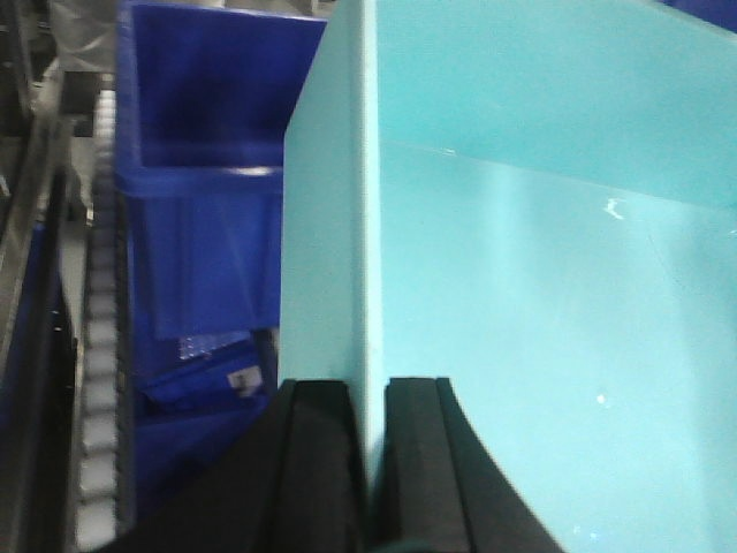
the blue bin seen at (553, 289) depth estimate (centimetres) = 25
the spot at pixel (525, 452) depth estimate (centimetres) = 21
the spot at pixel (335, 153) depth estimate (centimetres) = 15
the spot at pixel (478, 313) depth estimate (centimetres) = 23
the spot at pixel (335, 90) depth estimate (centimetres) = 16
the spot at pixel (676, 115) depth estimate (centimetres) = 27
